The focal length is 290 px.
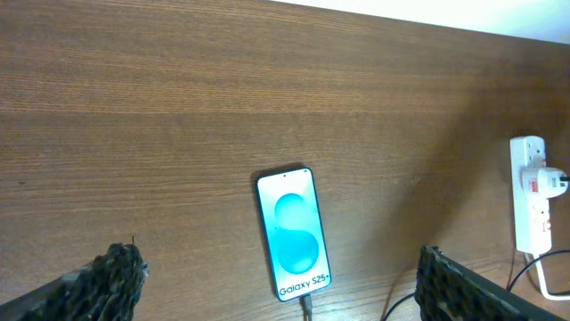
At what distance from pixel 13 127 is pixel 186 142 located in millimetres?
160

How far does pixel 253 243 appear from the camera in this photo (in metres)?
0.353

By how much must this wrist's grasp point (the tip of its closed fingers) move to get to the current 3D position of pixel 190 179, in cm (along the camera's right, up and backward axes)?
(-10.8, 1.3, -23.6)

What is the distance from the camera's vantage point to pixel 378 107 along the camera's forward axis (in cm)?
42.7

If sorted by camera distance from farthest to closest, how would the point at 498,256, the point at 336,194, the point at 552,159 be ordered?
the point at 552,159
the point at 498,256
the point at 336,194

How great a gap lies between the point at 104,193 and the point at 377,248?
352 millimetres

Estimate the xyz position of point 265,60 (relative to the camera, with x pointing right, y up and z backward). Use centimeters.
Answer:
(-2.5, 12.9, -37.0)

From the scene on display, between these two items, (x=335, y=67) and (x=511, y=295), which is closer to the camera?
(x=511, y=295)

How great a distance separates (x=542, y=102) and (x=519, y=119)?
8.1 centimetres

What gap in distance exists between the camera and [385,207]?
42.2 centimetres

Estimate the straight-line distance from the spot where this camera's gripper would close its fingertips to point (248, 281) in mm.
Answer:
280

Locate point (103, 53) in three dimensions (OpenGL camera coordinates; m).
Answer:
(-0.195, 0.116, -0.307)

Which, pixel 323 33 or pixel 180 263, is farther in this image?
pixel 323 33

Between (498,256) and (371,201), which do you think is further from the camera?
(498,256)

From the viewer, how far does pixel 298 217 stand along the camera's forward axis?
0.364m

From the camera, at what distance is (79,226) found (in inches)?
11.49

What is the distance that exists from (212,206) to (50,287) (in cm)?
27.6

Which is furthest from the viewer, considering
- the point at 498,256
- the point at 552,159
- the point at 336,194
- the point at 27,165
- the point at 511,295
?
the point at 552,159

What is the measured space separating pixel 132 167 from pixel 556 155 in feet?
2.465

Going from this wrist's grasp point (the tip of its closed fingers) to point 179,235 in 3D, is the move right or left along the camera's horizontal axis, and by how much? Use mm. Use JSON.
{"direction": "left", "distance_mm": 118}

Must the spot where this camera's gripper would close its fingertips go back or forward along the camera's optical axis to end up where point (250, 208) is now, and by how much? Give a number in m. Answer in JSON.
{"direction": "forward", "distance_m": 0.259}

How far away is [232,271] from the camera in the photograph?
0.342 m

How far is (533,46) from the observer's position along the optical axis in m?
0.561

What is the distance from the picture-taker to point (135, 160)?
0.313m

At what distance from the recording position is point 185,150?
331 mm

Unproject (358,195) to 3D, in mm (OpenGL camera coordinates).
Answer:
(102, -48, -407)

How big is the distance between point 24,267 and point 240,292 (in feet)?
0.704
